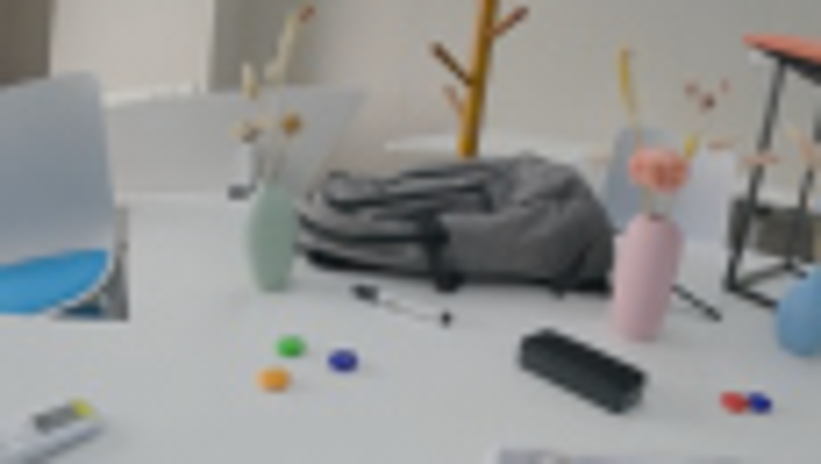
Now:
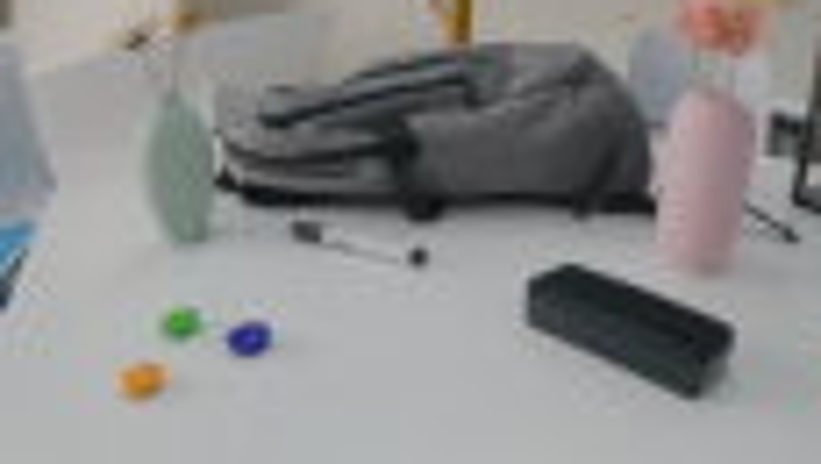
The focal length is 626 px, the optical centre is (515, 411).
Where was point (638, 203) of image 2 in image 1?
[601, 286]
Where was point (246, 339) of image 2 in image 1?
[341, 360]
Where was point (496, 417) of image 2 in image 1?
[499, 416]
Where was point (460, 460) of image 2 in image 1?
[480, 435]
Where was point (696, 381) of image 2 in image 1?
[619, 404]
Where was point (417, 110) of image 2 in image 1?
[447, 210]
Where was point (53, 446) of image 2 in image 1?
[216, 412]
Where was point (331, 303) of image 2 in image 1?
[391, 344]
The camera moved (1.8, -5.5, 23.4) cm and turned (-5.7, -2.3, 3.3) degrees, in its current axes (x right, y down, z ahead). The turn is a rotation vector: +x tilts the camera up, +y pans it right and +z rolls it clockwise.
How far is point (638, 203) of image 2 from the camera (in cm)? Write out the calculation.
Same point in image 1: (601, 286)
Lens distortion: too large to triangulate
Depth by eye ~ 64.6 cm
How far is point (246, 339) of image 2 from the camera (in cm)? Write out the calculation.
Same point in image 1: (341, 360)
Lens distortion: too large to triangulate
Depth by eye ~ 36.6 cm
